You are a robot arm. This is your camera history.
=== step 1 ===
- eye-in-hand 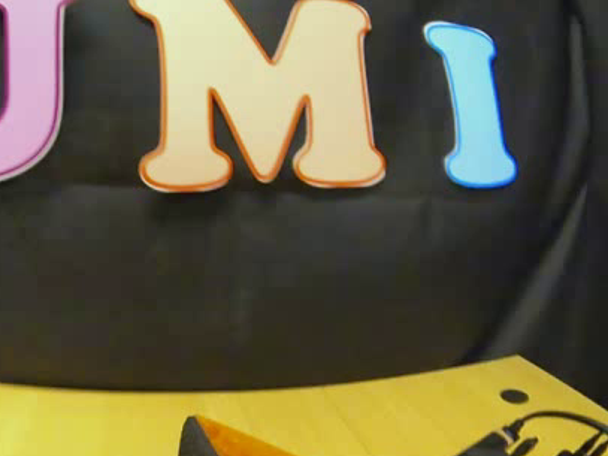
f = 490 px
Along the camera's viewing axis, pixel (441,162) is 73.3 cm out.
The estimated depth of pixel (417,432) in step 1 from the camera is 60.4 cm.
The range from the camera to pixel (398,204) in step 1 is 70.8 cm.
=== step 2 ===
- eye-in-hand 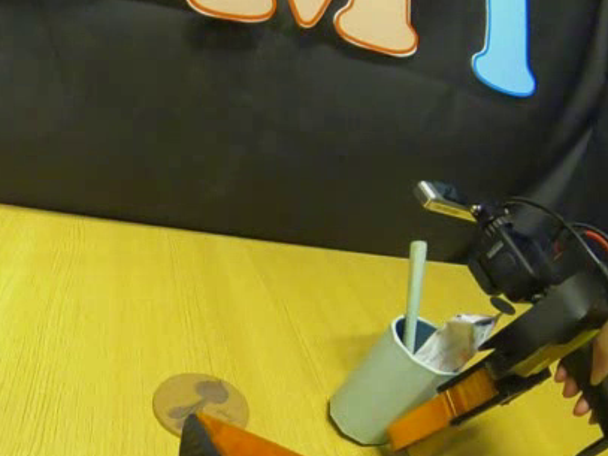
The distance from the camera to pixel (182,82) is 55.2 cm.
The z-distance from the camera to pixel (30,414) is 28.1 cm.
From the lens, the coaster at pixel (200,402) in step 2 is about 36.9 cm away.
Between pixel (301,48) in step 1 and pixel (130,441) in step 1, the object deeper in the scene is pixel (301,48) in step 1.
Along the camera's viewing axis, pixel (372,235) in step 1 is 69.7 cm out.
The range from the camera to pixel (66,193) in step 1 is 51.0 cm.
